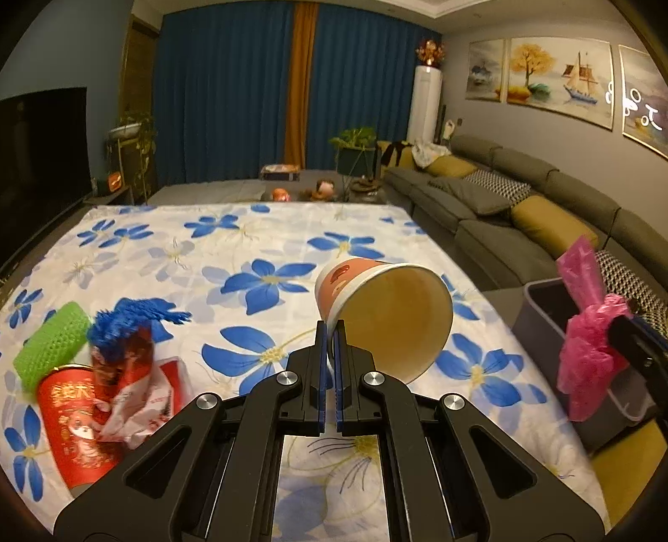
Estimate the distance that separates pixel [326, 104] and the paper cup near [386, 311]. 316.1cm.
Tell me: the paper cup near [386, 311] or the bin near [544, 318], which is nearer the camera? The paper cup.
Is pixel [174, 180] nearer to the camera than the tablecloth near [258, 254], or the other way round? The tablecloth near [258, 254].
Of pixel [364, 298] and pixel [196, 110], which has the smaller depth? Pixel [364, 298].
Which of pixel [326, 104] and pixel [342, 276] is at the greater distance from the camera? Pixel [326, 104].
Which is farther away in this picture, pixel [370, 48] or pixel [446, 259]? Pixel [370, 48].
